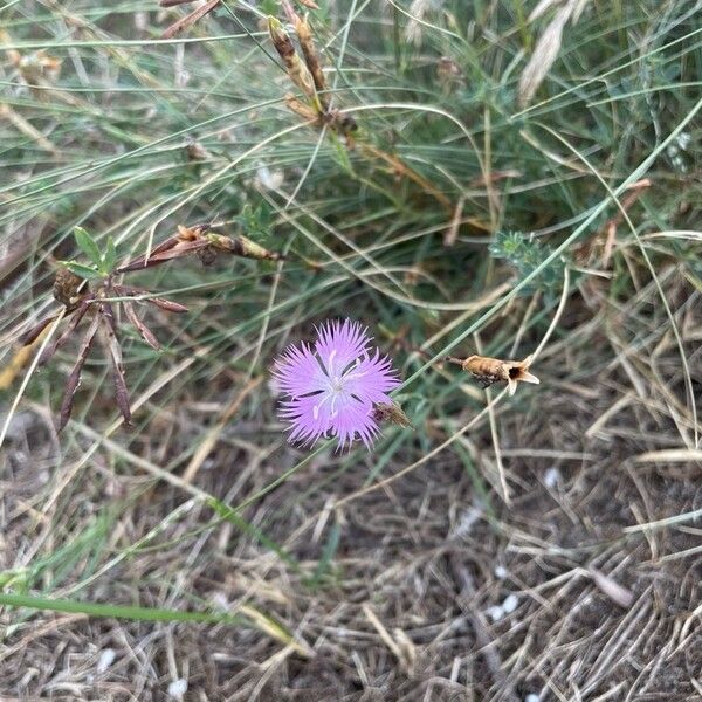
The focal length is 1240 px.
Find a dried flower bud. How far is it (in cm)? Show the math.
Pixel: (291, 59)
Edges: (268, 18), (315, 101)
Span in pixels = √((315 - 268)² + (101 - 18)²) = 95 px
Physical span ≈ 2.4 cm
Depth = focal length × physical span / span in pixels = 1240 × 2.4 / 95 = 31.3 cm
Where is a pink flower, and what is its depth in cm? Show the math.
Pixel: (334, 385)
Edges: (302, 444), (365, 329)
Span in pixels = √((365 - 302)² + (444 - 329)²) = 131 px
Physical span ≈ 3.1 cm
Depth = focal length × physical span / span in pixels = 1240 × 3.1 / 131 = 29.3 cm
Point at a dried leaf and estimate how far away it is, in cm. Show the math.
Pixel: (76, 373)
Edges: (59, 431), (96, 314)
Span in pixels = √((96 - 59)² + (431 - 314)²) = 123 px
Physical span ≈ 3.0 cm
Depth = focal length × physical span / span in pixels = 1240 × 3.0 / 123 = 30.2 cm
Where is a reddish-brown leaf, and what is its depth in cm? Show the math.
Pixel: (116, 360)
Edges: (104, 302), (128, 424)
Span in pixels = √((128 - 104)² + (424 - 302)²) = 124 px
Physical span ≈ 3.0 cm
Depth = focal length × physical span / span in pixels = 1240 × 3.0 / 124 = 30.0 cm
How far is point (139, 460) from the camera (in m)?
0.401
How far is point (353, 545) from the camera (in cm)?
37.8
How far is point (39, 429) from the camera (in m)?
0.425
